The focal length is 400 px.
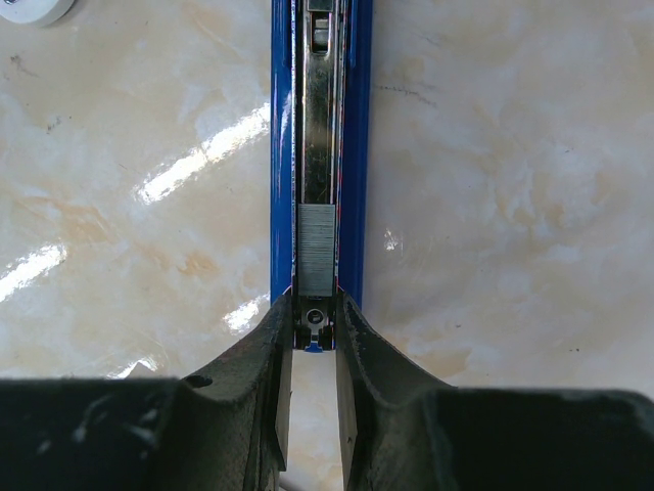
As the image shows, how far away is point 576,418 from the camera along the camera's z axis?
0.106ft

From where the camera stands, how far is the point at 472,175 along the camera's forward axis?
0.148 m

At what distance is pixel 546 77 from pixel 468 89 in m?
0.027

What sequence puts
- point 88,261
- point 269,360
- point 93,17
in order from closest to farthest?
point 269,360
point 93,17
point 88,261

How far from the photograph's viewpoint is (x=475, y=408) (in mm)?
33

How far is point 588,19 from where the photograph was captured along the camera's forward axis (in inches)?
5.17

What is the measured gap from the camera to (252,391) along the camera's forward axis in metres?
0.065

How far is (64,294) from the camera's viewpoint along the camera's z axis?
6.63 inches

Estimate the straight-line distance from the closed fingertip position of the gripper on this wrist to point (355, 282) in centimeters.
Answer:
1.7

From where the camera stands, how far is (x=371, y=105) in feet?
0.465

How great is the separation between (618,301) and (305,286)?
130 millimetres

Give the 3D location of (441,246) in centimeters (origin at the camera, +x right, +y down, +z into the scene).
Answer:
(4.5, -0.1, 15.7)

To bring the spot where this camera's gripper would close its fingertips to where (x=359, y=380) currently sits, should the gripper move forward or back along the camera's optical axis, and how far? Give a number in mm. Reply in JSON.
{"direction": "back", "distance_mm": 75}

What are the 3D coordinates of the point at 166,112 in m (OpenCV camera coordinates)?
(-0.058, -0.050, 0.144)

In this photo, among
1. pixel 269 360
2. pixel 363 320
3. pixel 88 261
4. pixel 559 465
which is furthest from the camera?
pixel 88 261

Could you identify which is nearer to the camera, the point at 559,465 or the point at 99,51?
the point at 559,465

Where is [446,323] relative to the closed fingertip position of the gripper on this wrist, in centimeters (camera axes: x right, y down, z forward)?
(5.4, 1.1, 1.9)

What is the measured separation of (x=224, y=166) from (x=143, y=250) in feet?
0.160

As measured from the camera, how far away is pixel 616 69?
0.445 feet

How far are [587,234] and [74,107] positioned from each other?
0.199 meters

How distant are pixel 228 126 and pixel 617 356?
187 mm

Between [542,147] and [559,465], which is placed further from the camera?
[542,147]

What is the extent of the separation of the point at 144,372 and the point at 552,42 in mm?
207

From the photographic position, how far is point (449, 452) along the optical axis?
3.1 centimetres

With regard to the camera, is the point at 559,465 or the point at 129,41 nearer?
the point at 559,465

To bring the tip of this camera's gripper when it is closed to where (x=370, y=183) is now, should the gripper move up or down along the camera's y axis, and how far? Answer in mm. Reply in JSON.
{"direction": "up", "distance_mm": 45}

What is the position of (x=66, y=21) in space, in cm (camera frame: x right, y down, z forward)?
(-8.9, -7.8, 13.6)
